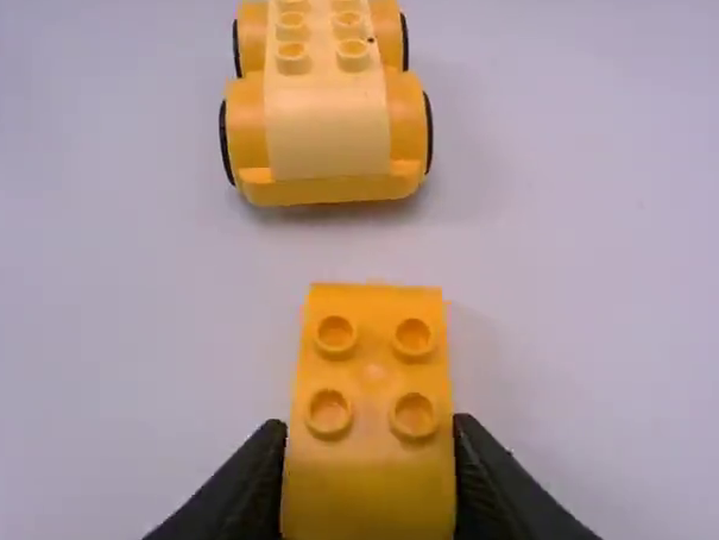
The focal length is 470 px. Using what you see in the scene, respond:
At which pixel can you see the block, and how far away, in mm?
[372, 366], 91 mm

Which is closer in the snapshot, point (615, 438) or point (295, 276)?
point (615, 438)

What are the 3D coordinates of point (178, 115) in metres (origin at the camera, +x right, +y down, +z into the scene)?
(-0.068, -0.058, 0.177)

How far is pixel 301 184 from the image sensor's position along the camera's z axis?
12.9 centimetres

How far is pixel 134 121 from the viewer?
17.5 centimetres

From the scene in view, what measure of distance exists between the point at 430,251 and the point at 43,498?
0.113 metres

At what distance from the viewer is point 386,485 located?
0.079 meters

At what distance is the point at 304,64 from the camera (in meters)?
0.124

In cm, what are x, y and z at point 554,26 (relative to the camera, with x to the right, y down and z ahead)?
(9.2, -11.4, 21.6)

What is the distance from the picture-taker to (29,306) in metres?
0.129

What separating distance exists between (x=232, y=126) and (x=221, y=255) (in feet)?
0.123

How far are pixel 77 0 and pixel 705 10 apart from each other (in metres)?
0.309

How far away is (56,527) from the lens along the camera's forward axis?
0.098 metres

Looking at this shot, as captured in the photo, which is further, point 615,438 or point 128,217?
point 128,217

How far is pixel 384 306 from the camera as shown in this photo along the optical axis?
0.321 ft

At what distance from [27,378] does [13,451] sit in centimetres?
1.8

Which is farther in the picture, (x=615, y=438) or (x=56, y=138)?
(x=56, y=138)

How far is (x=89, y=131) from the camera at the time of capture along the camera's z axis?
0.172 meters
